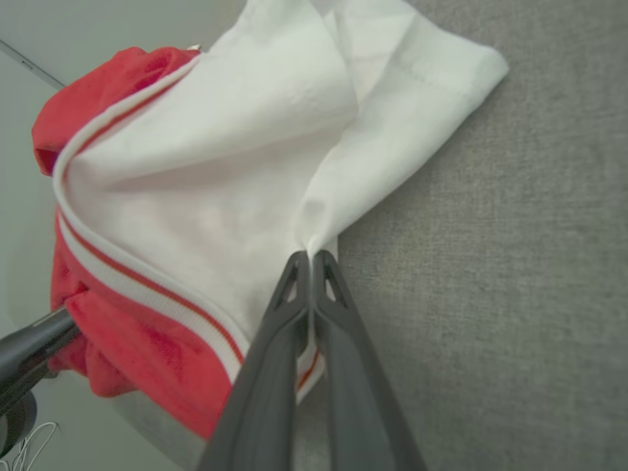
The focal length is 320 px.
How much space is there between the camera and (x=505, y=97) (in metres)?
0.099

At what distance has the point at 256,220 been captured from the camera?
0.394 ft

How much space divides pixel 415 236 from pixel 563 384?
51 millimetres

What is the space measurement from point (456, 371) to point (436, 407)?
1.2 cm

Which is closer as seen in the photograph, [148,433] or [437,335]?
[437,335]

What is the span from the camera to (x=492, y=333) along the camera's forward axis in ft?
0.280

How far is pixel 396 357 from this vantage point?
3.86 inches

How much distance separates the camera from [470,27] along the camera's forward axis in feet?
0.374

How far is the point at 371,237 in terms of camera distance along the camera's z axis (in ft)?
0.366

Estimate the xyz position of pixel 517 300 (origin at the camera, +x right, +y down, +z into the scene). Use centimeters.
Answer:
(5.2, 1.7, 8.4)

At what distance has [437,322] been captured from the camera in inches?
3.69

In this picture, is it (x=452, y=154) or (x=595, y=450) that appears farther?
(x=452, y=154)

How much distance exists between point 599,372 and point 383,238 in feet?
0.205

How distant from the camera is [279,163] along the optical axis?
4.68 inches

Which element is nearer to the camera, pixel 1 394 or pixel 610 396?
pixel 610 396

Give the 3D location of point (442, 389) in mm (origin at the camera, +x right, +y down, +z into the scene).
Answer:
(35, 42, 90)

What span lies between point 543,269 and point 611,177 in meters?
0.027
